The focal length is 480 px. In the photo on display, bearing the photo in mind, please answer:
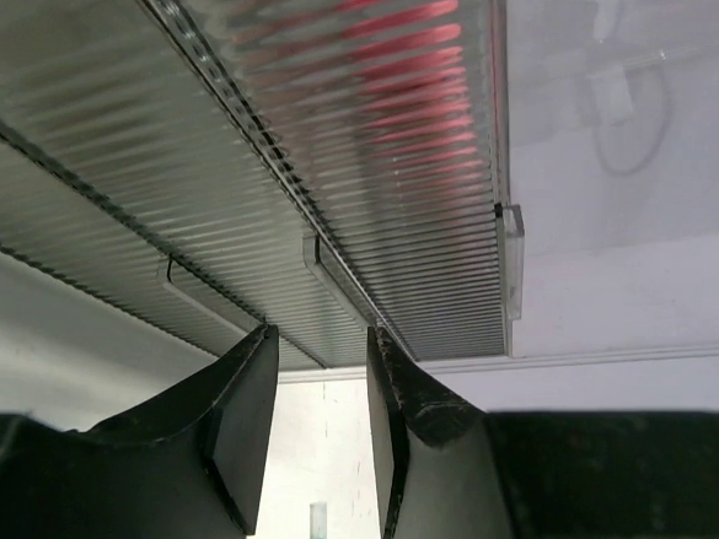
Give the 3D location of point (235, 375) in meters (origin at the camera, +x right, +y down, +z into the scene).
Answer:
(-0.026, 0.022, 0.099)

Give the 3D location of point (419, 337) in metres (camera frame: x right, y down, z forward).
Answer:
(0.028, 0.031, 0.223)

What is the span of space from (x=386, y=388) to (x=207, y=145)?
0.065 metres

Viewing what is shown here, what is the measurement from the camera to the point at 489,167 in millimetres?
113

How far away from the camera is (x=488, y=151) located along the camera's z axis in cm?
10.9

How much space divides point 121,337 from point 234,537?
135mm

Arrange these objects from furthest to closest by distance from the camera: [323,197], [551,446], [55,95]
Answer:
1. [323,197]
2. [55,95]
3. [551,446]

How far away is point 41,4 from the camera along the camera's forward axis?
0.249 ft

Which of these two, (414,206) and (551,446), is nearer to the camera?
(551,446)

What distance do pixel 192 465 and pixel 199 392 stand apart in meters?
0.021

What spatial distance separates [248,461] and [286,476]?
254mm

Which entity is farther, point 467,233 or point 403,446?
point 467,233

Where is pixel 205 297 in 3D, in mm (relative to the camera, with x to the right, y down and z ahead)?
(-56, 10, 172)

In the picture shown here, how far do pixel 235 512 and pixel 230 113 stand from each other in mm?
82

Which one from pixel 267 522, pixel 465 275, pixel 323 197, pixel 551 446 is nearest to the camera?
pixel 551 446

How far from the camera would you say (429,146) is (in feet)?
0.354

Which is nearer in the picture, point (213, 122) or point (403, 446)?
point (403, 446)

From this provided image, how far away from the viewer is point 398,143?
10.7 centimetres

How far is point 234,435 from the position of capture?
0.312 feet

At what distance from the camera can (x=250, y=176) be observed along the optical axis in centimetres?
11.5

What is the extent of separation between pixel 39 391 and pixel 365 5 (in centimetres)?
16.5

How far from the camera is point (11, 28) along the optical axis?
8.0 centimetres

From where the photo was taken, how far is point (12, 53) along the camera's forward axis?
0.084m
